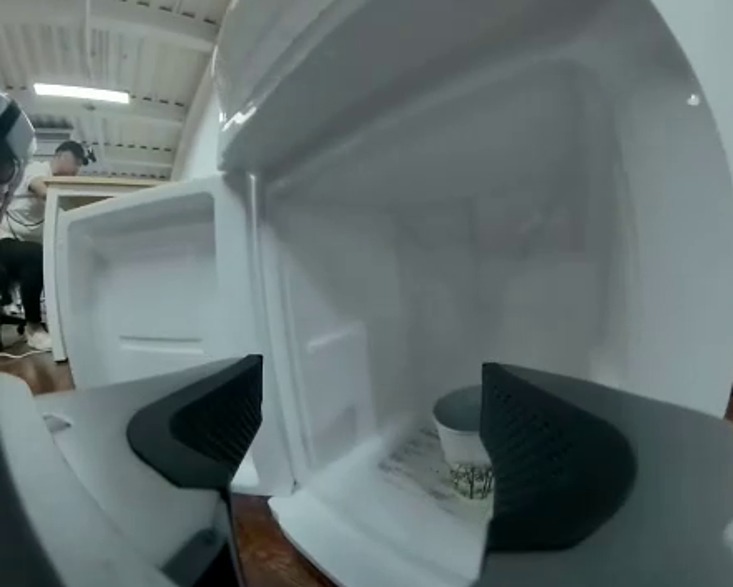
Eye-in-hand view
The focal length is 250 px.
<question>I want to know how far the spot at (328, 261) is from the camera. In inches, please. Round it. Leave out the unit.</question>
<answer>10</answer>
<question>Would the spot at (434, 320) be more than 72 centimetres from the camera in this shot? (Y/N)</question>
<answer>N</answer>
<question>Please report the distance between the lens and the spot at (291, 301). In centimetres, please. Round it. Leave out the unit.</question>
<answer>24</answer>
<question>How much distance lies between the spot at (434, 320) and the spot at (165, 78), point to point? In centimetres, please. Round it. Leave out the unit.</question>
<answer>444</answer>
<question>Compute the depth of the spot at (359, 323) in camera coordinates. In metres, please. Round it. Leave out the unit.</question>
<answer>0.29</answer>
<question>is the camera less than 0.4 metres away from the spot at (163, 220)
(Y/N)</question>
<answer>Y</answer>
